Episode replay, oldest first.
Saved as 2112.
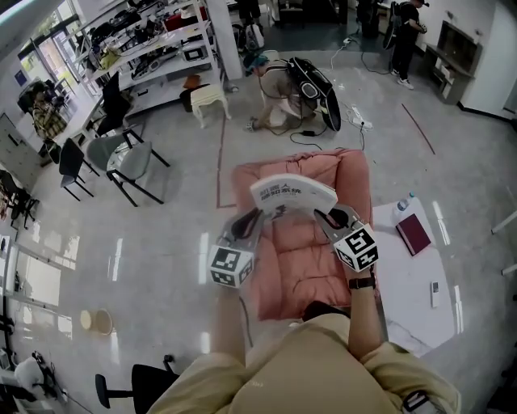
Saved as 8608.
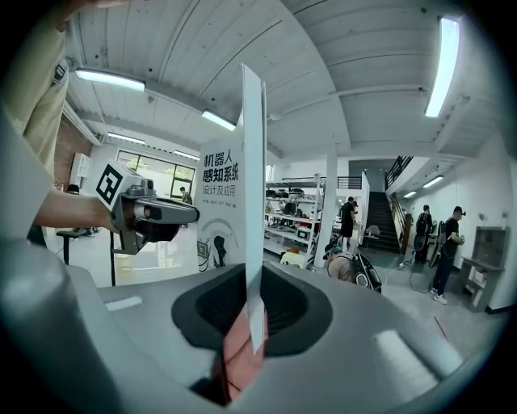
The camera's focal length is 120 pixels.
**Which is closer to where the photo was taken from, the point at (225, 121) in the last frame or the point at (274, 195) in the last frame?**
The point at (225, 121) in the last frame.

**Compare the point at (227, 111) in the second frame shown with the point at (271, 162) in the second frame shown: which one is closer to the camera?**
The point at (227, 111) in the second frame shown.

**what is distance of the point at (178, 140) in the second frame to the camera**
3.04 meters.

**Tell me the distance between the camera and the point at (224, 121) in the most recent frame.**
1.77 meters.

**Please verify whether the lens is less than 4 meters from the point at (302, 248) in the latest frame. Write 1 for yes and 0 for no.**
1

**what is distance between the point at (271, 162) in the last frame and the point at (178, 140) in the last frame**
3.01 meters.

